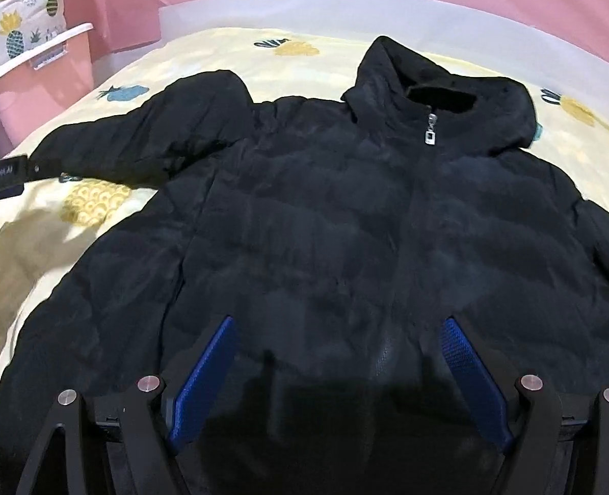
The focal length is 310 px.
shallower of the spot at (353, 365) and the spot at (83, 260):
the spot at (353, 365)
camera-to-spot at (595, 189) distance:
35 centimetres
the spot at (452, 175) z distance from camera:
30 centimetres
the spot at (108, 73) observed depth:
104 centimetres
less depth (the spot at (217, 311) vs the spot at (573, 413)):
the spot at (573, 413)
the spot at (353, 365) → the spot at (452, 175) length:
23 centimetres
